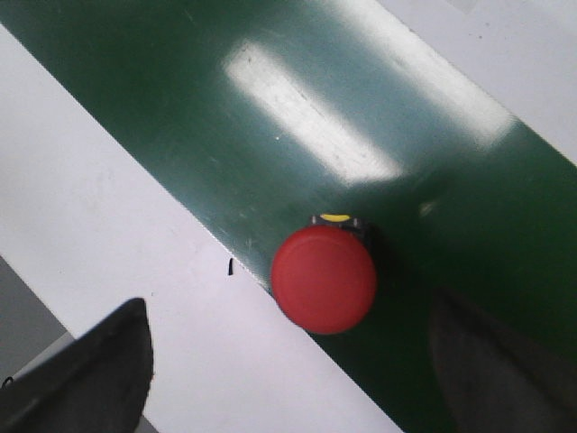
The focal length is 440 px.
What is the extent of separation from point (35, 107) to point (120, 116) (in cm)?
13.8

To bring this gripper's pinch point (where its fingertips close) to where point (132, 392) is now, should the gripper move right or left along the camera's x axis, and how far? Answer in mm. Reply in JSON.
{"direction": "left", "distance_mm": 38}

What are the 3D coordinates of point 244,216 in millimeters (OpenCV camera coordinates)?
(-22, 6, 238)

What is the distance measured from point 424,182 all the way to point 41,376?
0.182 m

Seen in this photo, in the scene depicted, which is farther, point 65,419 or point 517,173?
point 517,173

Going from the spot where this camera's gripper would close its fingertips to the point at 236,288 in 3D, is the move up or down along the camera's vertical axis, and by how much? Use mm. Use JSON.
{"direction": "down", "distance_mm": 26}

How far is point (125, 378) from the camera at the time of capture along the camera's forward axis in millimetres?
98

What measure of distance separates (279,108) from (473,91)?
95 millimetres

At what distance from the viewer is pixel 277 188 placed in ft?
0.767

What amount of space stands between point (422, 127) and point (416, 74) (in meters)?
0.026

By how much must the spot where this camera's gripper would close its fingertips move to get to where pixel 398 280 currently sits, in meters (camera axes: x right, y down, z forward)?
(0.053, 0.005, 0.105)

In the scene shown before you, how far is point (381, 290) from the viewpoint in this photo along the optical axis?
0.732 ft

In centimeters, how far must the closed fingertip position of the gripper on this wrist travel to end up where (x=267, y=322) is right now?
20.1

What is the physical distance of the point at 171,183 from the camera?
0.812 feet

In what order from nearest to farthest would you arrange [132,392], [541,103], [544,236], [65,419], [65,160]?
[65,419]
[132,392]
[544,236]
[541,103]
[65,160]

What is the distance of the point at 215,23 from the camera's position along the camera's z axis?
0.787 feet

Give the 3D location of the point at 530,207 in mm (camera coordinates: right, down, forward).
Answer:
(112, 1, 206)

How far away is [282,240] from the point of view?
23.4 centimetres

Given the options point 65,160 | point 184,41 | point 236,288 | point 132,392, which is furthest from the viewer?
point 65,160

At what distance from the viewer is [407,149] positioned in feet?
0.716

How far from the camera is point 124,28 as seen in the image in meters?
0.252

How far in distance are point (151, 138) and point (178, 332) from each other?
5.94 inches

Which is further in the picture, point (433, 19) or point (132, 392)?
point (433, 19)

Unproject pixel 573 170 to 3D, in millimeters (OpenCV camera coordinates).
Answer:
(129, -16, 201)

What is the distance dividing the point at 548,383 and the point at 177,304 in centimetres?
28.6

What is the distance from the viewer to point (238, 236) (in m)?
0.239

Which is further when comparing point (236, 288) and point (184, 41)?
point (236, 288)
